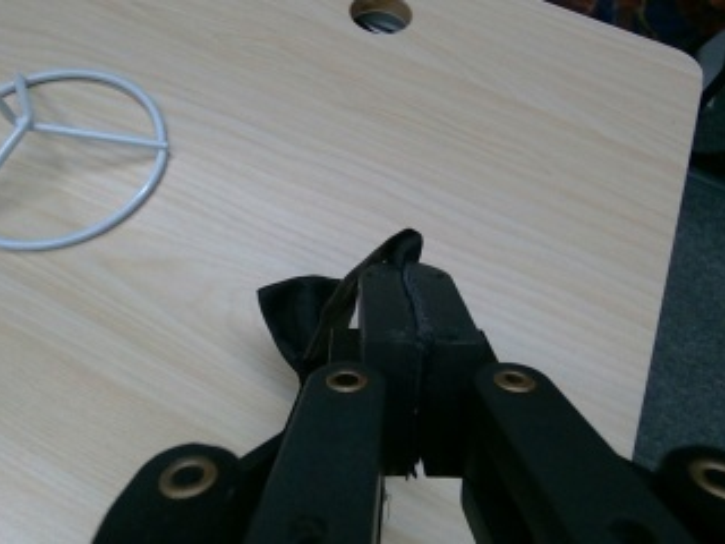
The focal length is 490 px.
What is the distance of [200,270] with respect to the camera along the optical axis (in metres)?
0.277

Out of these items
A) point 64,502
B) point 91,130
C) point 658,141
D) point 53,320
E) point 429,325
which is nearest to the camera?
point 429,325

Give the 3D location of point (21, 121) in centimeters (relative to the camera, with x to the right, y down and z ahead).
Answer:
(-19.3, -8.5, 27.5)

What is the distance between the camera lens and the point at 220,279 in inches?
10.86

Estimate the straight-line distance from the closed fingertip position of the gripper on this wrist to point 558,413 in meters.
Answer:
0.052

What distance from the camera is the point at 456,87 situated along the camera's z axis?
35.7 cm

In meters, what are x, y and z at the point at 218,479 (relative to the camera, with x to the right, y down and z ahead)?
(-0.017, 0.024, 0.057)

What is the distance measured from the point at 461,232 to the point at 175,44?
24.6 cm

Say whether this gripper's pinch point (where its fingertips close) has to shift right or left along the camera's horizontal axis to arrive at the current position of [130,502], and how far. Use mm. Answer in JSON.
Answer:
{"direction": "left", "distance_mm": 33}

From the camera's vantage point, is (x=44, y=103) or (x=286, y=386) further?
(x=44, y=103)

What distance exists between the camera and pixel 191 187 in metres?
0.301

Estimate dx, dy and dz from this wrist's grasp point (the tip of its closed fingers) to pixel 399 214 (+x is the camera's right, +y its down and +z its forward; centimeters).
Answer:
(1.5, -4.2, 19.3)

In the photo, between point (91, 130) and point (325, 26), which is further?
point (325, 26)

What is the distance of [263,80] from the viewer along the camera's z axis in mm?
344

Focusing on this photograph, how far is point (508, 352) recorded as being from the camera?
0.272 meters

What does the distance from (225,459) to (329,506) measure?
0.055 feet

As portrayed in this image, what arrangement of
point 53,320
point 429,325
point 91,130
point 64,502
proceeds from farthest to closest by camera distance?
point 91,130, point 53,320, point 64,502, point 429,325

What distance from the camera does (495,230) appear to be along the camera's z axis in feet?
1.004

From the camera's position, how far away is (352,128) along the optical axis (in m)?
0.332

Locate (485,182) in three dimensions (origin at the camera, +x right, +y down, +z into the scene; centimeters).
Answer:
(8.0, -5.8, 32.1)

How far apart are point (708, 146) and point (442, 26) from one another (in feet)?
3.424

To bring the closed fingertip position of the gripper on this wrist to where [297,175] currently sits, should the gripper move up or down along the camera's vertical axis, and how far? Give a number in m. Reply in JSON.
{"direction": "up", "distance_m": 0.067}

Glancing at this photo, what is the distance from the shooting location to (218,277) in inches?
10.88

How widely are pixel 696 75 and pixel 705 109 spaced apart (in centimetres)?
90.8

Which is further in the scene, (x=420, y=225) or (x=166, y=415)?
(x=420, y=225)

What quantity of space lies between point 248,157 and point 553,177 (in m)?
0.201
